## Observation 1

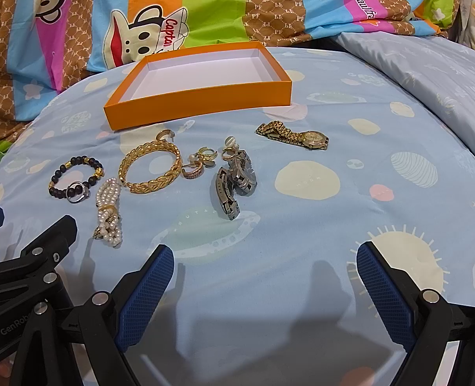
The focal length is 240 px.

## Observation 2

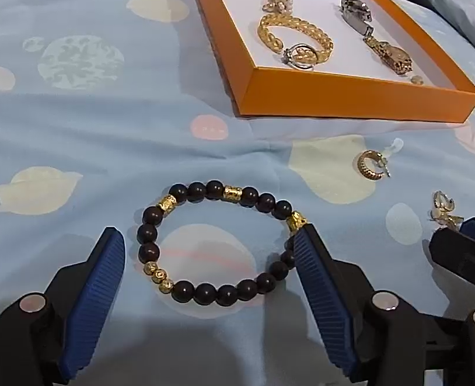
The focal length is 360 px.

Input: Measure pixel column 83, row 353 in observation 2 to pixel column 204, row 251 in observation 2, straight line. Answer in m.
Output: 0.07
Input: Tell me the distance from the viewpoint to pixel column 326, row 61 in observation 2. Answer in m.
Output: 0.25
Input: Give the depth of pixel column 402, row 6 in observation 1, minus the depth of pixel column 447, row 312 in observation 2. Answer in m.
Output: 0.26
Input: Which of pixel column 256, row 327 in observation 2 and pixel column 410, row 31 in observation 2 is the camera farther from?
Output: pixel column 410, row 31 in observation 2
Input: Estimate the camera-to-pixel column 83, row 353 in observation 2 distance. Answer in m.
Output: 0.07
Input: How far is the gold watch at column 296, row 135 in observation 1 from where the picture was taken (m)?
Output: 0.21
